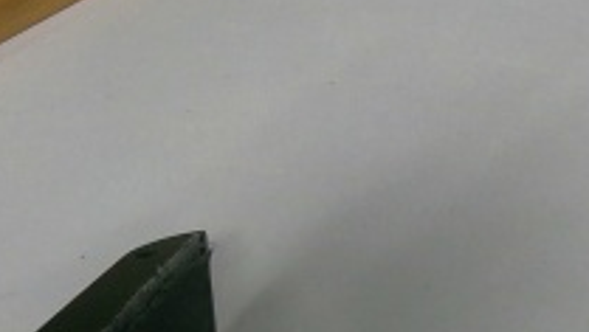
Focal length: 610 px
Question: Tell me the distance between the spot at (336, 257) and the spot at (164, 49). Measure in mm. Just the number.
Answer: 62

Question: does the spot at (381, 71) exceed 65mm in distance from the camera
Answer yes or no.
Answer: Yes.

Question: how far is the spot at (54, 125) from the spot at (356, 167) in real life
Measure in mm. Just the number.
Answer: 58

